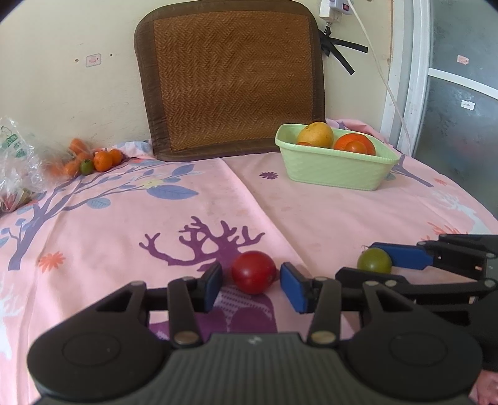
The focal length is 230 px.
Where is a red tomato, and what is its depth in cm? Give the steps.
Position in the image: (254, 272)
Endpoints: (237, 287), (269, 256)
Apparent size = sqrt((269 - 237)**2 + (287 - 256)**2) = 45 px
True size ~ 2.9 cm
Distance = focal length * true size / apparent size = 230 * 2.9 / 45 = 14.8 cm
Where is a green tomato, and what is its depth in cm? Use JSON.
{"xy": [374, 260], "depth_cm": 15.1}
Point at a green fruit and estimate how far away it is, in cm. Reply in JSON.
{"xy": [86, 167], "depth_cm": 32.9}
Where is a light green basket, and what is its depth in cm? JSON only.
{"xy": [335, 170], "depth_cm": 27.7}
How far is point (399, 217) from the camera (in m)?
0.24
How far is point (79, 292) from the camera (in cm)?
13.5
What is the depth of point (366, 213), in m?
0.24
